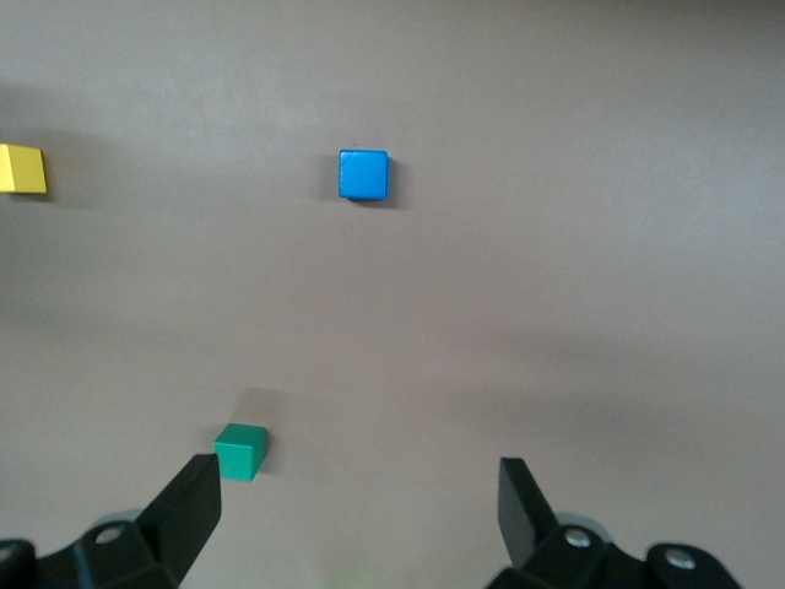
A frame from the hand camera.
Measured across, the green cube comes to 62 mm.
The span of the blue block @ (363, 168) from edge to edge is 50 mm.
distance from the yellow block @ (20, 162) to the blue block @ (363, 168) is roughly 386 mm
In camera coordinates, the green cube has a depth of 570 mm.
